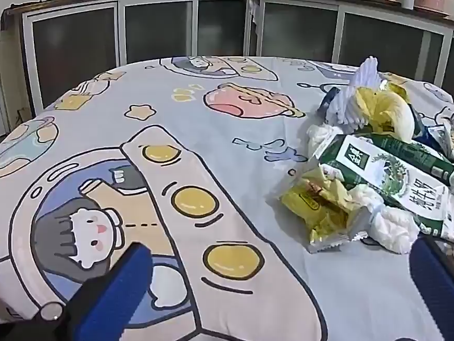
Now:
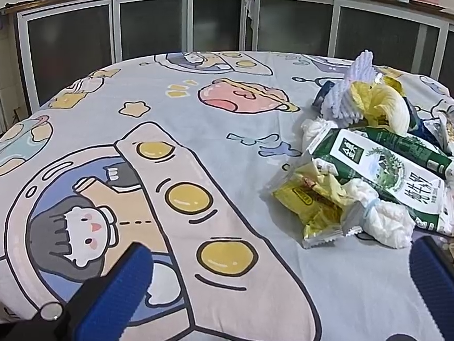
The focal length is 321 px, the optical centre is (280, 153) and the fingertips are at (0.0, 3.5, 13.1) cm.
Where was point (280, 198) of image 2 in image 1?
[286, 202]
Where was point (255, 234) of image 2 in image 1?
[262, 238]
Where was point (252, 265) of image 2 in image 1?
[258, 269]
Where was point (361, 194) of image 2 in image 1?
[367, 199]
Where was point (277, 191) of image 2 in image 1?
[283, 196]
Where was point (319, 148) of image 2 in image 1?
[325, 154]
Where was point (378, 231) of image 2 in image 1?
[383, 236]
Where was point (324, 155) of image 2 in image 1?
[330, 160]
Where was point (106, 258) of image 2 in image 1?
[111, 260]
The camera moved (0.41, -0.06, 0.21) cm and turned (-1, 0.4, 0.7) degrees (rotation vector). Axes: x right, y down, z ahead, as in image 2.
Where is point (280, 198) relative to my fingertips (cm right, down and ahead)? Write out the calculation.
In image 1: (286, 202)
Lens distortion: small
Corrected for the turn = (286, 202) rotated by (1, -0.4, -0.7) degrees = (284, 196)
Shift in x = 284 - 280 = 4 px, too small to triangulate
Depth ≈ 28.9 cm
Right of the camera = (x - centre x) * depth / focal length = (280 - 280) * 28.9 / 321 = 0.0 cm
Down from the camera = (y - centre y) * depth / focal length = (198 - 153) * 28.9 / 321 = 4.1 cm
From the fingertips = (right, down, depth) - fingertips = (0.0, 4.1, 28.9) - (0.0, 3.5, 13.1) = (0.0, 0.6, 15.8) cm
Between the fingers? no
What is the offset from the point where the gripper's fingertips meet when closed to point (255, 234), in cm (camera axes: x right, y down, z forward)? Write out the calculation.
In image 1: (262, 238)
Lens distortion: small
Corrected for the turn = (262, 238) rotated by (1, -0.4, -0.7) degrees = (261, 232)
Shift in x = 261 - 255 = 6 px, too small to triangulate
Depth ≈ 26.6 cm
Right of the camera = (x - centre x) * depth / focal length = (255 - 280) * 26.6 / 321 = -2.1 cm
Down from the camera = (y - centre y) * depth / focal length = (234 - 153) * 26.6 / 321 = 6.7 cm
From the fingertips = (right, down, depth) - fingertips = (-2.1, 6.7, 26.6) - (0.0, 3.5, 13.1) = (-2.1, 3.2, 13.5) cm
Between the fingers? no
